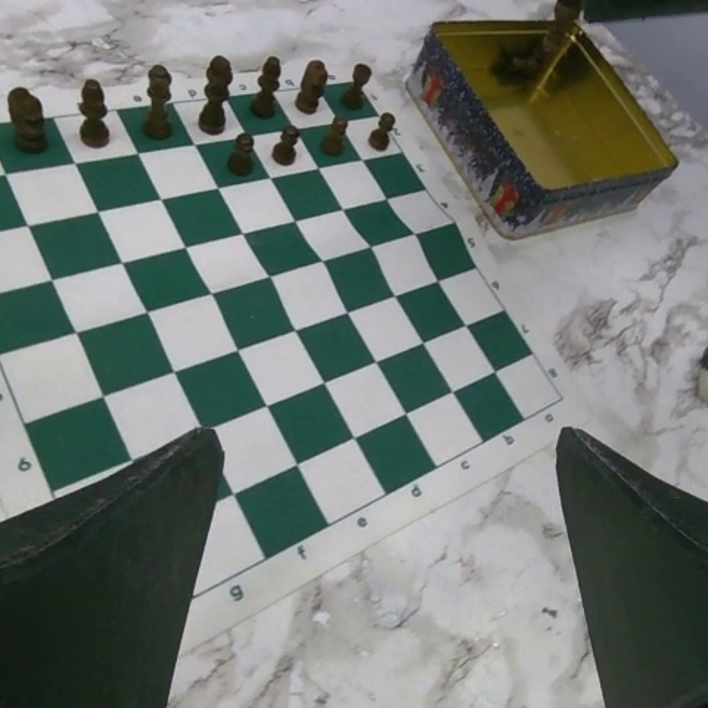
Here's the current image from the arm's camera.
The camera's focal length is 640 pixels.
From fingertips to the dark turned pawn near (353, 99), what's the distance? Reply in plain English.

The fingertips are 39.9 centimeters from the dark turned pawn near (353, 99).

What is the Euclidean distance from the gripper fingertips to the board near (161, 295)? Reply in plain English.

I'd put it at 25.7 centimeters.

